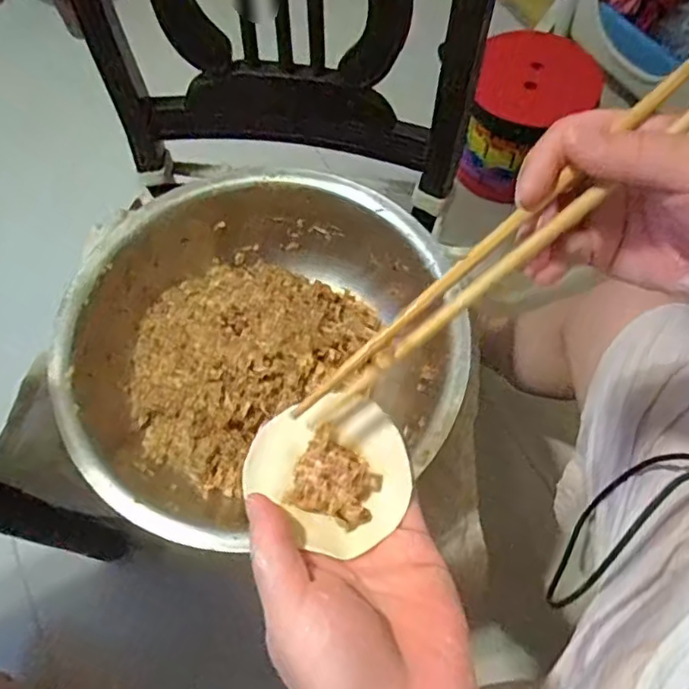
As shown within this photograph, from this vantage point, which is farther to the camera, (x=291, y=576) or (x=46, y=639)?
(x=46, y=639)

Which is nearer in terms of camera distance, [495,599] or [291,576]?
[291,576]

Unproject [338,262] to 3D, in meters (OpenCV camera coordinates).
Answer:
(-0.007, -0.084, 0.618)

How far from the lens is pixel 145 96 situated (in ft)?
2.18

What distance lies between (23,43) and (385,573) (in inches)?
70.63

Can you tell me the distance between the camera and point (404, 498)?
0.954ft

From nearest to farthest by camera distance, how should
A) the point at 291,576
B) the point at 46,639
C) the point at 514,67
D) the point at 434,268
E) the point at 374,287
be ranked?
1. the point at 291,576
2. the point at 434,268
3. the point at 374,287
4. the point at 46,639
5. the point at 514,67

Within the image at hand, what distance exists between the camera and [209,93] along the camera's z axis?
0.66 meters

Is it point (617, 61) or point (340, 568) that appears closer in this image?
point (340, 568)

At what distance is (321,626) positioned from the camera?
230mm

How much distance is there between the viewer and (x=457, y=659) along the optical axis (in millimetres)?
244

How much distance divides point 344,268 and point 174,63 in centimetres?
28.0

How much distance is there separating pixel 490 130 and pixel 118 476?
3.084 feet

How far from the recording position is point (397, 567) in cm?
28.0

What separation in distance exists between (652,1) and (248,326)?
1115 mm

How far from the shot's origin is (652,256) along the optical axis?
0.975 feet

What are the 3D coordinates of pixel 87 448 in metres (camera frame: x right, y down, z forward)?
(-0.197, 0.079, 0.463)

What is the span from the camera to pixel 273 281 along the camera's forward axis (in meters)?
0.58

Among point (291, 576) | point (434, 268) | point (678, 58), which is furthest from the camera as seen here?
point (678, 58)

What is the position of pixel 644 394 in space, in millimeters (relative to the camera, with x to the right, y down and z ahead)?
(274, 46, 552)

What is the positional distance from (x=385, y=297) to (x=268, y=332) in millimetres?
126

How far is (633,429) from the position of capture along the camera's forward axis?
0.55 meters

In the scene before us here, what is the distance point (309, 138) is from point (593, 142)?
46.6cm
